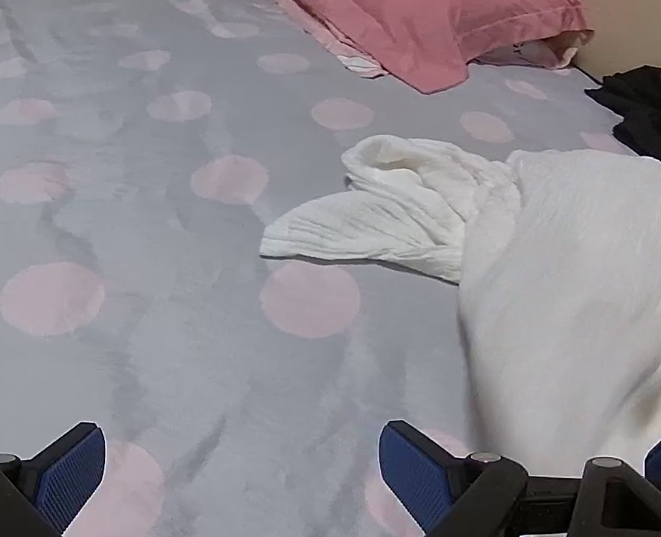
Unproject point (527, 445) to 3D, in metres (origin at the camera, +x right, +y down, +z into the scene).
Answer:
(0.118, 0.100, 0.301)

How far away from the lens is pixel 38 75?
0.558 m

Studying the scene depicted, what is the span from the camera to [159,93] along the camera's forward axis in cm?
54.7

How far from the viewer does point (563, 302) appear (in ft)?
1.225

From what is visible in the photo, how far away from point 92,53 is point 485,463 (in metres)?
0.682

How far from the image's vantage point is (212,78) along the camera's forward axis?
1.942 ft

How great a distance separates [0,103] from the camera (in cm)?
50.0

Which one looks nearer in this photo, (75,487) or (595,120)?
(75,487)

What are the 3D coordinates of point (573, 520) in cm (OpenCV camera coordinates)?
(4.0, 3.9, 7.7)

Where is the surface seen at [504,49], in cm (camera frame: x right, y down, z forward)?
(28.7, -34.8, 81.7)

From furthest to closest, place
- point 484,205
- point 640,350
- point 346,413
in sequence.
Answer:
1. point 484,205
2. point 640,350
3. point 346,413

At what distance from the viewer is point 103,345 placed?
0.300 m

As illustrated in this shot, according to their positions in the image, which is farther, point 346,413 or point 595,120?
point 595,120

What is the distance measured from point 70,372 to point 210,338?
84 millimetres

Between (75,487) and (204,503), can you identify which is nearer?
(75,487)

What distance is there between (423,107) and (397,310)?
33.8 cm

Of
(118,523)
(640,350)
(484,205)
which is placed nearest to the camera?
(118,523)

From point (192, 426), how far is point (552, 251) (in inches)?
11.05

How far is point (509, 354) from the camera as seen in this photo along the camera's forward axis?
0.350 m

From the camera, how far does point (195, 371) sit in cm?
30.1

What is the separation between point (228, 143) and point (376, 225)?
0.169 meters

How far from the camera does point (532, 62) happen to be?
0.826 m

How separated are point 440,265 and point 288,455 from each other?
0.178m
